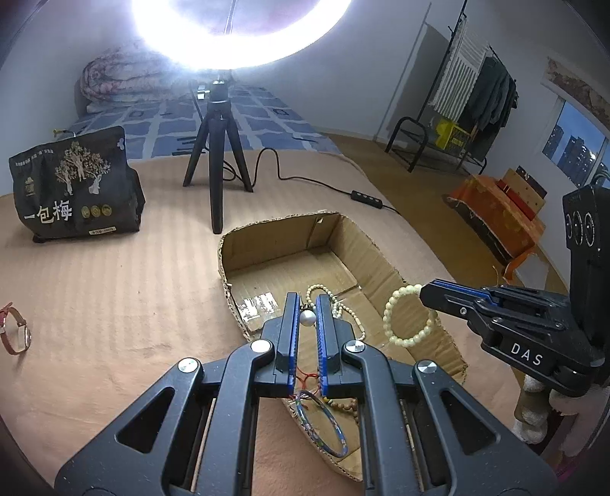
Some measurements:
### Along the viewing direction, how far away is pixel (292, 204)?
40.4 centimeters

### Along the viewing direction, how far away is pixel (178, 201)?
33.7 centimeters

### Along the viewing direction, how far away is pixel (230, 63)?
20.5 centimeters

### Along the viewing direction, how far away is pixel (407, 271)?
35.6 centimeters

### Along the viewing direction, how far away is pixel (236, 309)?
17.5 centimeters

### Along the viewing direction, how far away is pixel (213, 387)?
6.4 centimeters

